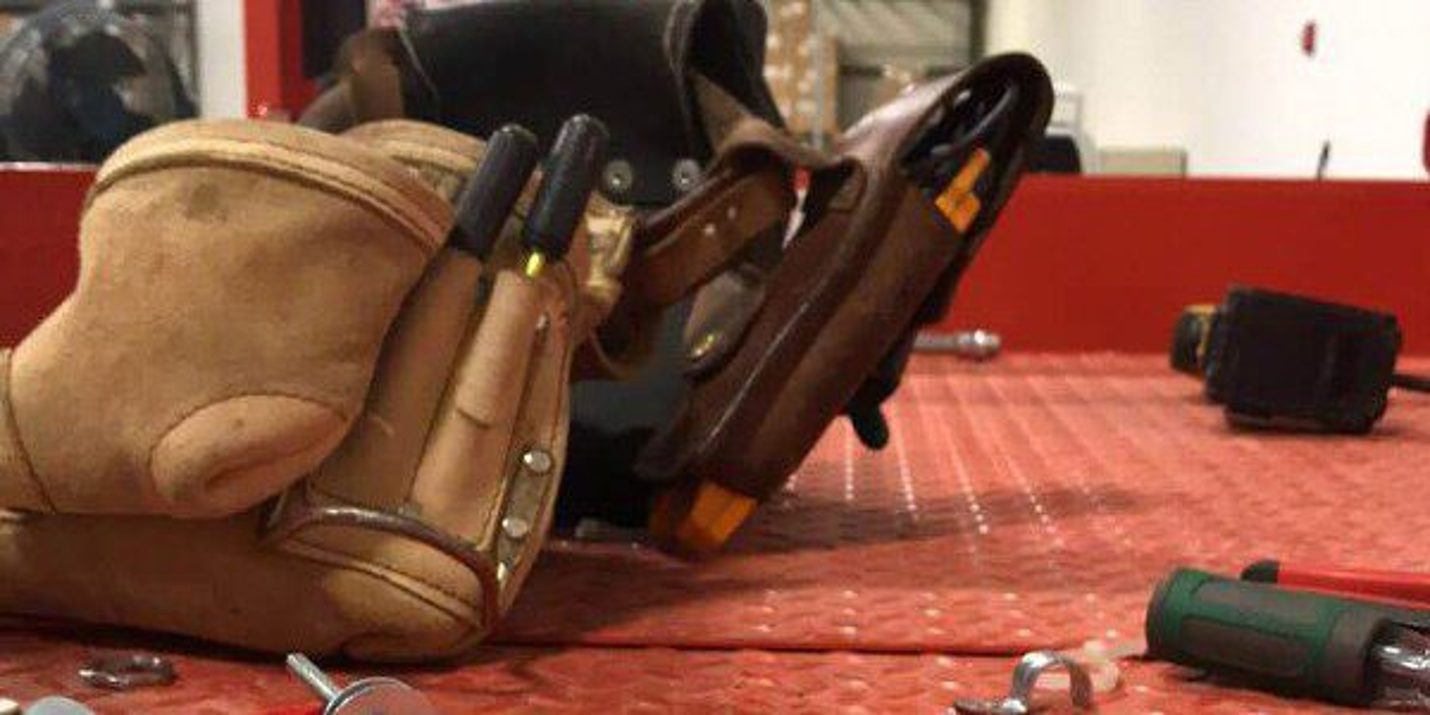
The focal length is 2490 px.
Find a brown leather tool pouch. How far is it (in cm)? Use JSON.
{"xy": [832, 284], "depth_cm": 116.3}
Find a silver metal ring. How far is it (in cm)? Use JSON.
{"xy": [127, 673], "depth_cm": 94.6}
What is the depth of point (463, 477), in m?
0.971
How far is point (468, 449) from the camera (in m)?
0.975
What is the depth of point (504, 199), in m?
1.000
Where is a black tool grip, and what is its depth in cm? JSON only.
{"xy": [1266, 635], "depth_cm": 95.4}
